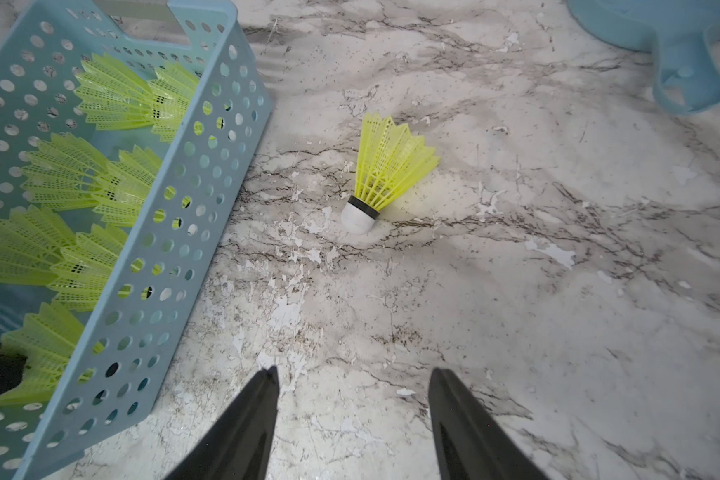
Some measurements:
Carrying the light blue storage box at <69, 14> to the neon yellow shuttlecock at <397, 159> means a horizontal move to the right in the frame.
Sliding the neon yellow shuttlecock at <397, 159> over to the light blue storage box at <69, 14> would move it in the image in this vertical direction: up.
